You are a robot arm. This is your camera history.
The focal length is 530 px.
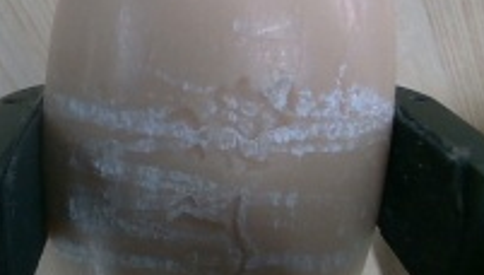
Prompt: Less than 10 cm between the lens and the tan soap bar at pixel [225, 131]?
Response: Yes

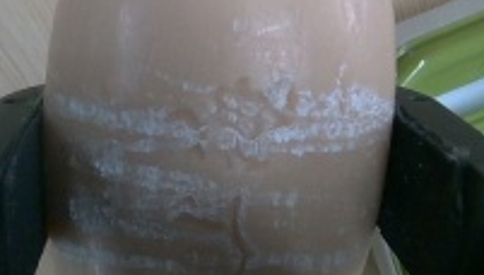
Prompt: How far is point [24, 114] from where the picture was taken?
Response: About 7.5 cm

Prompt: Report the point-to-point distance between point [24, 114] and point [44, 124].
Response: About 0.4 cm

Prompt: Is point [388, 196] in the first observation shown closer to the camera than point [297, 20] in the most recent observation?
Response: No

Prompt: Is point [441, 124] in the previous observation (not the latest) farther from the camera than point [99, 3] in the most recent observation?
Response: Yes

